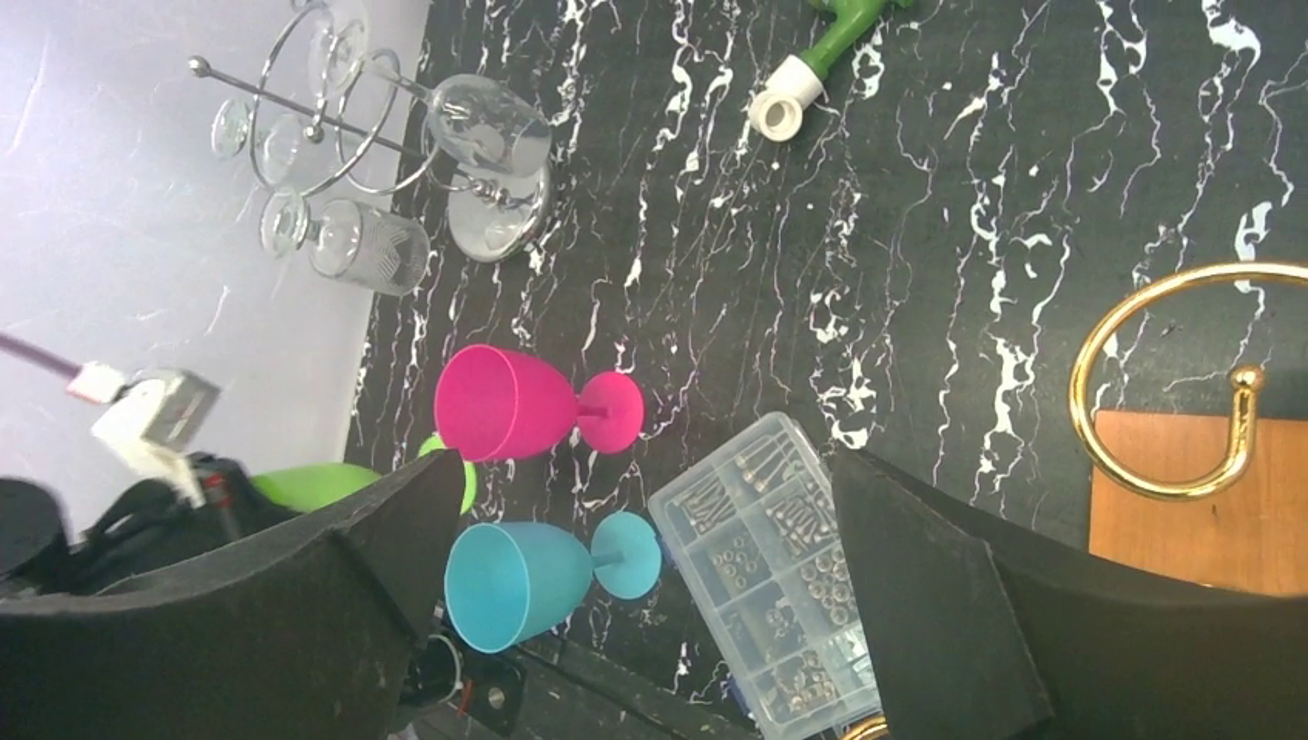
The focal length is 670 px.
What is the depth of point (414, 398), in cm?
76.3
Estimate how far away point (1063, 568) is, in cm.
7.9
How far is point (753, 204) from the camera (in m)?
0.56
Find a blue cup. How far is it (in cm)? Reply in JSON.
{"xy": [497, 609], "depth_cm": 48.6}
